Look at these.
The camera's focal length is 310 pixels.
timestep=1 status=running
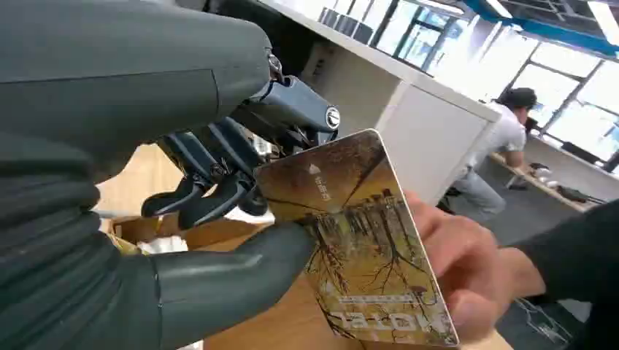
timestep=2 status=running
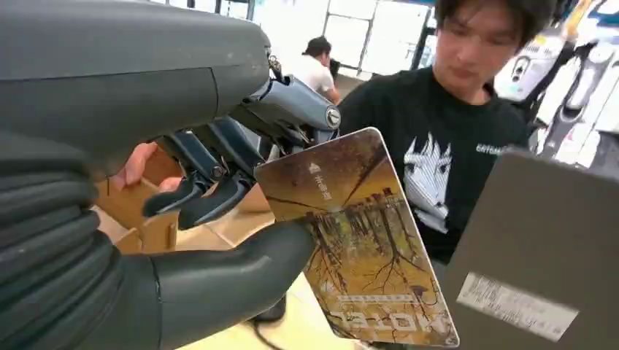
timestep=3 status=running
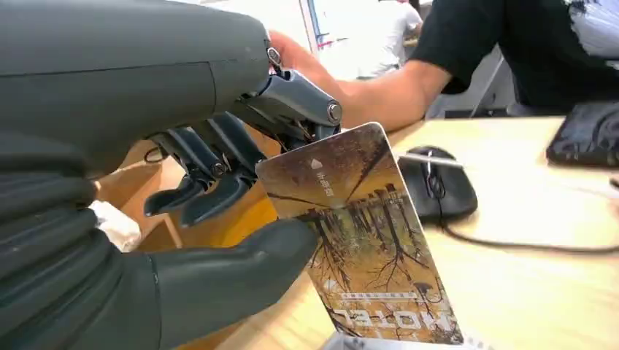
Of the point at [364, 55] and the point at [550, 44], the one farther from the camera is the point at [364, 55].
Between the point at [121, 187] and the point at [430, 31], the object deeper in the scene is the point at [430, 31].
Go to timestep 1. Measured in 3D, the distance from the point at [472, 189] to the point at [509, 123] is 0.47 m.
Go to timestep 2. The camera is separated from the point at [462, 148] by 0.64 m.
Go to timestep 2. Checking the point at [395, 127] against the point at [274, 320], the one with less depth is the point at [274, 320].
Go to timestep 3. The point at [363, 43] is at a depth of 2.15 m.
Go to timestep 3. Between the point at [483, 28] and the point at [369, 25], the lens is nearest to the point at [483, 28].
